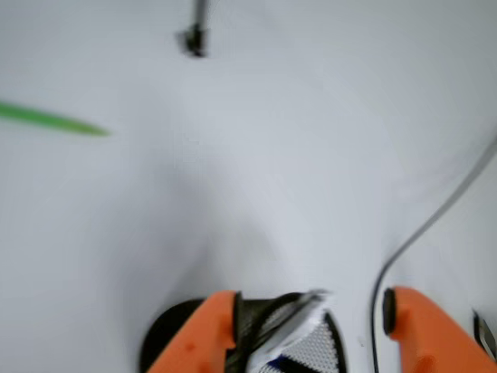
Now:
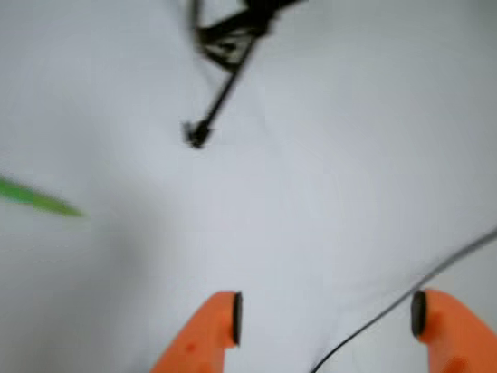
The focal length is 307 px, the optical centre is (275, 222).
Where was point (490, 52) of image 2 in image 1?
out of view
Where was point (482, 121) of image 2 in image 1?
out of view
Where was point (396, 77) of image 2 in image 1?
out of view
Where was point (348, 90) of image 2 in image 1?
out of view
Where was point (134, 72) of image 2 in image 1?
out of view
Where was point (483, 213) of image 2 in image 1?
out of view
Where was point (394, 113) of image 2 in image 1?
out of view
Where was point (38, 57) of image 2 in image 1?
out of view
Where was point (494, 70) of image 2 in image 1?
out of view
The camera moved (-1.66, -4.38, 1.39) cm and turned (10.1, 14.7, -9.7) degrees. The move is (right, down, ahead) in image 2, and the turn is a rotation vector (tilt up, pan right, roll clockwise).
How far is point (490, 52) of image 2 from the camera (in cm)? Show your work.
In image 1: out of view, so can't triangulate
Estimated depth ≈ 34.7 cm
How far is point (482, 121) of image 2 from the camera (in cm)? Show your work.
In image 1: out of view, so can't triangulate
Estimated depth ≈ 38.8 cm
